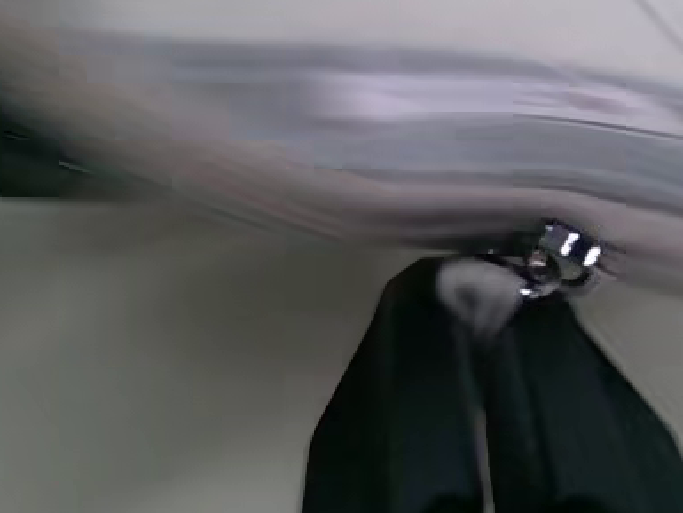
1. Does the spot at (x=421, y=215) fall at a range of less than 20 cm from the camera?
yes
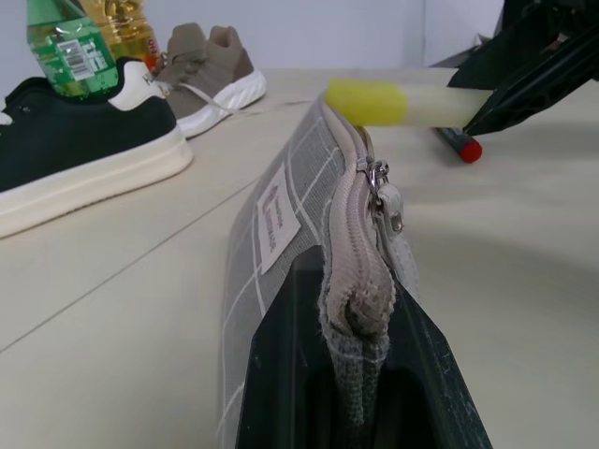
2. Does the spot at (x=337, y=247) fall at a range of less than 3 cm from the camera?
no
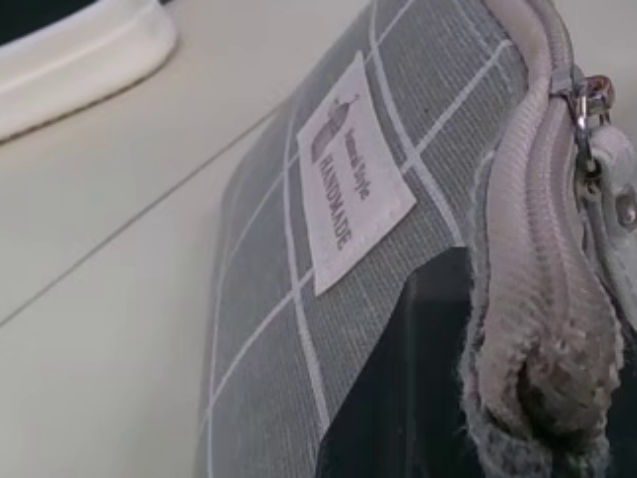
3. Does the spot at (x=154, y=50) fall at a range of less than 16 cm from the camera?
no
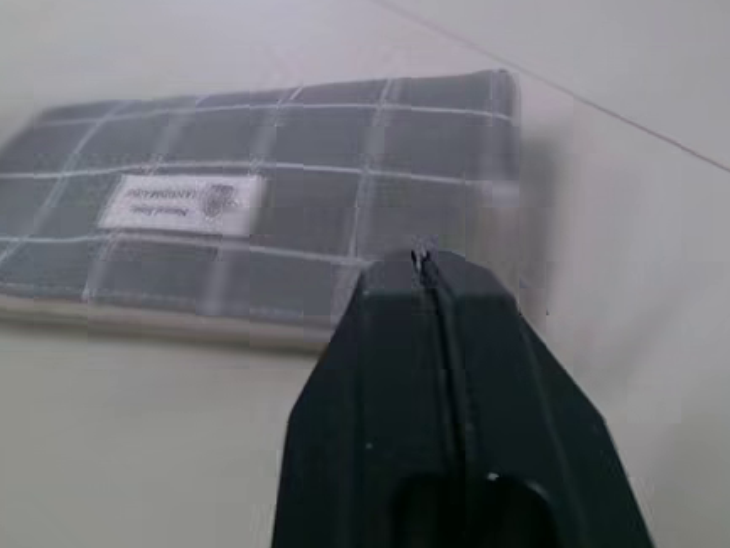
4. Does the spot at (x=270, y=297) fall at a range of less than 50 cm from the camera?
yes
